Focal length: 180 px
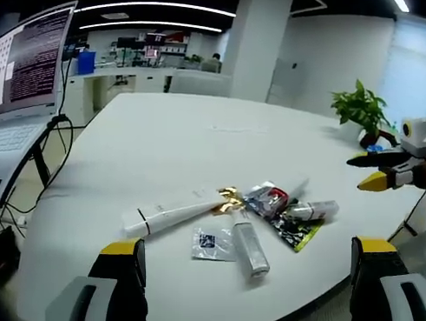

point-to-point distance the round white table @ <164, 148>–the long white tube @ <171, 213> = 24 centimetres
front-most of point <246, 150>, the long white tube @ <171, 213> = The long white tube @ <171, 213>
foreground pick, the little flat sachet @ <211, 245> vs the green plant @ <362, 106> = The little flat sachet
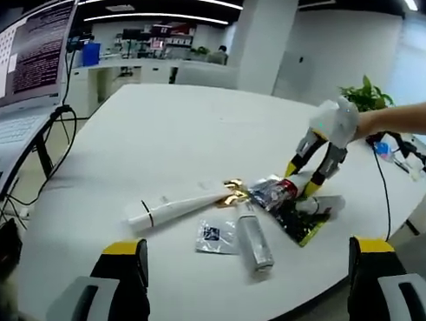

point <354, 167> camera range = 51 centimetres
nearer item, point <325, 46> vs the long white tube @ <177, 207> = The long white tube @ <177, 207>
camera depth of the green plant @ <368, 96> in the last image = 71 centimetres
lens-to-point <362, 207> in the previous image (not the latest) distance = 35 centimetres
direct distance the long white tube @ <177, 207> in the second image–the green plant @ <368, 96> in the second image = 111 centimetres
